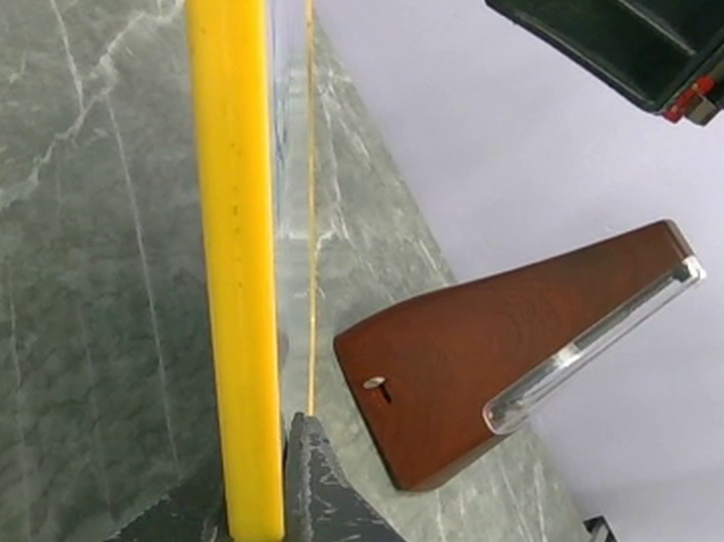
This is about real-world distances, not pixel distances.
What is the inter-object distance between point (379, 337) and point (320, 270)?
7.8 centimetres

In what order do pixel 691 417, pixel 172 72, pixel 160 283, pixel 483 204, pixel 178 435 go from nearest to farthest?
pixel 178 435 → pixel 160 283 → pixel 172 72 → pixel 691 417 → pixel 483 204

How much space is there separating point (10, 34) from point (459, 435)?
0.31m

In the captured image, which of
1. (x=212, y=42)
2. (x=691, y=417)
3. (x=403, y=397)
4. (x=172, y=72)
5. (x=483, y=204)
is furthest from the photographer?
(x=483, y=204)

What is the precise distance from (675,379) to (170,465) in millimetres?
528

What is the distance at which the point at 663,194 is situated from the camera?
0.70 meters

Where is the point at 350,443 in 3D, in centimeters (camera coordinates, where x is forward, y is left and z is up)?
(44.4, 0.7, -10.0)

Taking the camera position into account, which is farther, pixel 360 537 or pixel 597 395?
pixel 597 395

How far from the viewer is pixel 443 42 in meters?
0.77

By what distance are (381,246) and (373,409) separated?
0.640 feet

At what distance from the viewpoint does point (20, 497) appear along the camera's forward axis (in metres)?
0.25

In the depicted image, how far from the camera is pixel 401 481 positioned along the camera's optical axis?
0.46 metres

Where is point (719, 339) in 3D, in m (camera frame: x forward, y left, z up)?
(0.689, -0.307, -0.061)

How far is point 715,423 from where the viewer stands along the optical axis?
0.70 metres

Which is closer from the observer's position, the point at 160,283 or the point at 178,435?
the point at 178,435

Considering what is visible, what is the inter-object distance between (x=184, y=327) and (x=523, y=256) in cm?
44.9

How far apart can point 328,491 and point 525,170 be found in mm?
675

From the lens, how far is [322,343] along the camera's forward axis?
474 millimetres

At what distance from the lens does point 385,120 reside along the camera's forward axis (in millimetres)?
795

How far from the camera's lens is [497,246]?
2.500ft

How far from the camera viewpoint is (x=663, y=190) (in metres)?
0.70

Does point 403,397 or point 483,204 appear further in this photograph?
point 483,204

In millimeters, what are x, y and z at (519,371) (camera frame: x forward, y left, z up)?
(433, -86, -56)
